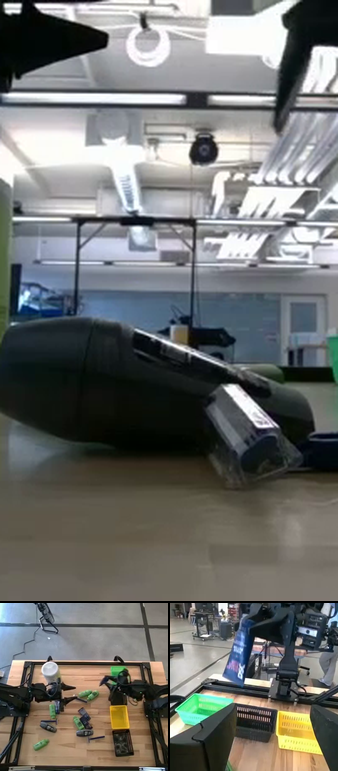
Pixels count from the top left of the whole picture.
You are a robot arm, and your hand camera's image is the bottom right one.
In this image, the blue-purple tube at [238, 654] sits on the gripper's left.
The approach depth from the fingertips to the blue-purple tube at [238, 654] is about 15 centimetres.
